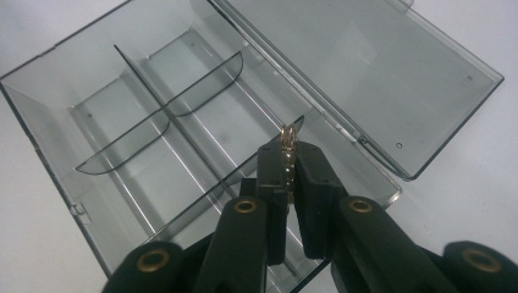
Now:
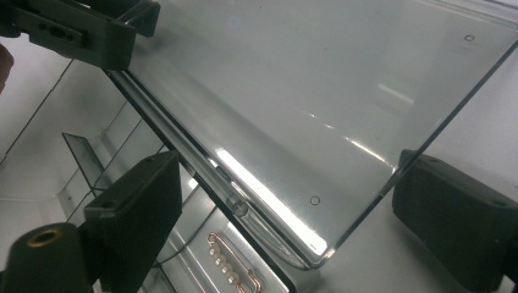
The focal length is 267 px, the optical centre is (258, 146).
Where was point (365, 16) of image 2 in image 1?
[410, 42]
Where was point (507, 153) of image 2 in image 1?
[481, 148]
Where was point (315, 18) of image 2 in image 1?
[374, 30]
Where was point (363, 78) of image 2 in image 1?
[405, 83]
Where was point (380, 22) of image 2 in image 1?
[419, 50]
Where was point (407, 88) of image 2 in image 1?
[432, 97]
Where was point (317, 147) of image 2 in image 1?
[368, 121]
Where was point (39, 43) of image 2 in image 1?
moved
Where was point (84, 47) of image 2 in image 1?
moved
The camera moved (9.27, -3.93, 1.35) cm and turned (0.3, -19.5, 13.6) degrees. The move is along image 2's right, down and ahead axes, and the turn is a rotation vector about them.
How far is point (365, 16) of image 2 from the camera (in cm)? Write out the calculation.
Same point in image 1: (410, 42)
Lens distortion: small
Without the rotation = (410, 42) rotated by (-0.3, 19.5, -13.6) degrees = (522, -42)
Shift in x = 522 - 365 = 157 px
Pixels from centre = 522 - 258 = 264 px
Depth = (focal length × move right - pixels from centre × move ahead) / shift = (267 × 9.27 - 264 × 1.35) / 157 = (2475.09 - 356.4) / 157 = 2118.69 / 157 = 13.5 cm
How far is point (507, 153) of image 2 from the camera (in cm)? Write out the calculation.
Same point in image 1: (481, 148)
Lens distortion: small
Without the rotation = (481, 148) rotated by (-0.3, 19.5, -13.6) degrees = (697, 58)
Shift in x = 697 - 507 = 190 px
Pixels from centre = 697 - 258 = 439 px
Depth = (focal length × move right - pixels from centre × move ahead) / shift = (267 × 9.27 - 439 × 1.35) / 190 = (2475.09 - 592.65) / 190 = 1882.44 / 190 = 9.9 cm
